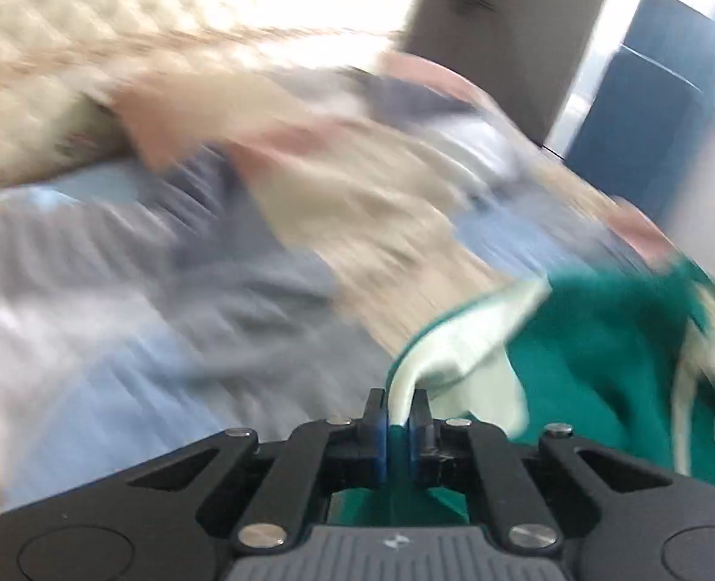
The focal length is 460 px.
Is the spot at pixel (595,35) or the spot at pixel (249,96) the nearer one? Answer in a sentence. I'd say the spot at pixel (249,96).
Estimate how far from the lens the spot at pixel (258,190) is. Report lengths in metres. A rough figure will do. Tell me briefly. Around 0.47 m.
Work out how far the spot at pixel (289,120) is from the camera's viewpoint. Report lengths in metres. A rough figure will do. Answer in a sentence. The camera is 0.52 m from the spot at pixel (289,120).
Estimate the true distance between the spot at pixel (387,219) and the spot at pixel (54,142). Report lengths in metres. A rough figure will do. Tell me briefly. Close to 0.46 m.
Work out how much farther the spot at pixel (504,60) lies from the camera than the spot at pixel (54,142) does. Report lengths in metres. A rough figure will do. Tell me briefly. Around 0.92 m deeper.
